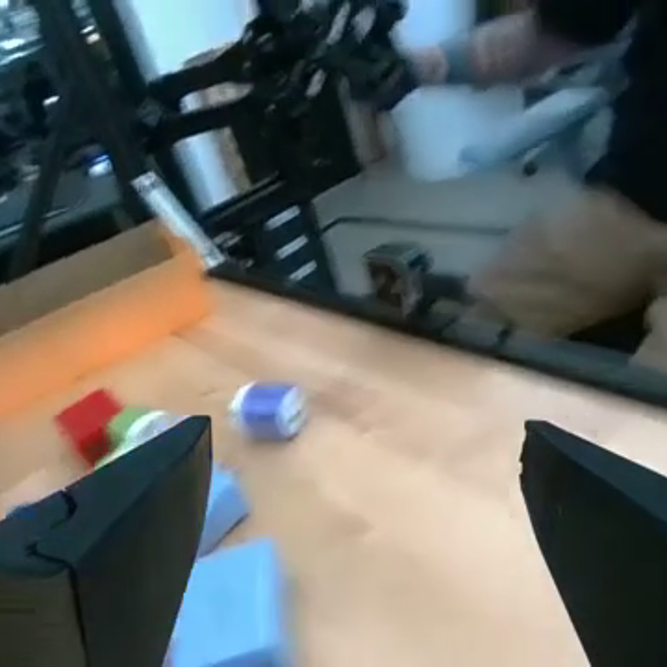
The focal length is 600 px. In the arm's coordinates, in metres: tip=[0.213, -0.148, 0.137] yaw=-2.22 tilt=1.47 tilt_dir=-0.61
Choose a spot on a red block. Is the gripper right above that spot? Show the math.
Red block: at (82, 419)
Going straight down, the gripper lands: below the picture
Offset right in the picture ≈ -0.215 m
Offset up in the picture ≈ 0.263 m
Picture right, in the arm's axes = (cos(yaw), sin(yaw)) = (cos(-2.22), sin(-2.22)) = (-0.605, -0.797)
Picture up, in the arm's axes = (-sin(yaw), cos(yaw)) = (0.797, -0.605)
Move = offset right × picture right + offset up × picture up = -0.215 × (-0.605, -0.797) + 0.263 × (0.797, -0.605) = (0.340, 0.012) m
New position = tip + move = (0.213, -0.148) + (0.340, 0.012) = (0.553, -0.136) m
Length of the move = √(0.340² + 0.012²) = 0.340 m
Lined up (within 0.02 m)? 0.340 ≥ 0.02, so no
